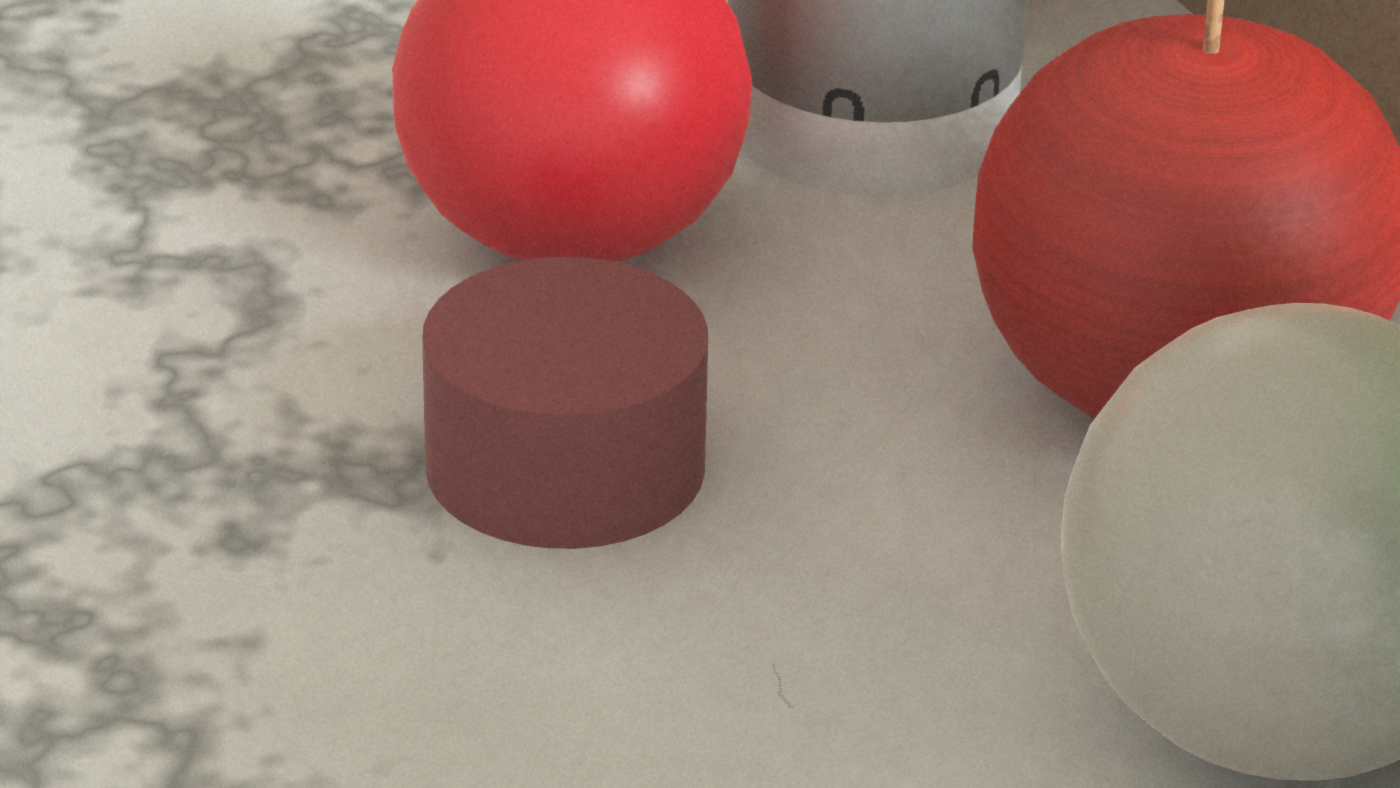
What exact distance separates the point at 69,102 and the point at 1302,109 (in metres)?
0.235

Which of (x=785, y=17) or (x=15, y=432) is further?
(x=785, y=17)

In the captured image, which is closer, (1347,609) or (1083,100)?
(1347,609)

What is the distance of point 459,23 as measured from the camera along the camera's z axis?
2.107ft

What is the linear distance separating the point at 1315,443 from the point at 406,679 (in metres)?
0.140

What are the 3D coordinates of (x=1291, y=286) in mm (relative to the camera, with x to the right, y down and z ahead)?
(89, -16, 594)

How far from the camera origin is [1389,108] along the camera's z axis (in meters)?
0.694

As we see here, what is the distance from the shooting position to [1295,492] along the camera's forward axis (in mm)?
521

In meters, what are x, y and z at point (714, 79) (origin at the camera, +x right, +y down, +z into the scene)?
(0.002, -0.051, 0.646)

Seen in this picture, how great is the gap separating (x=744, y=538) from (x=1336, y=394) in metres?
0.114

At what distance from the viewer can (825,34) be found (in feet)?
2.217

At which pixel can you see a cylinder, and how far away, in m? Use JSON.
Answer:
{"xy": [565, 401], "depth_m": 0.593}

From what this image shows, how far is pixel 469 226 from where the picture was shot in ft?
2.150

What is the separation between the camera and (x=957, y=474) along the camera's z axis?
623 mm

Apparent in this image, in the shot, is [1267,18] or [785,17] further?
[1267,18]

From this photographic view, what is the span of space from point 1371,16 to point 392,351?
0.184 meters

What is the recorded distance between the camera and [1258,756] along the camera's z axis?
1.769 ft

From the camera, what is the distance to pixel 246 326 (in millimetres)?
654
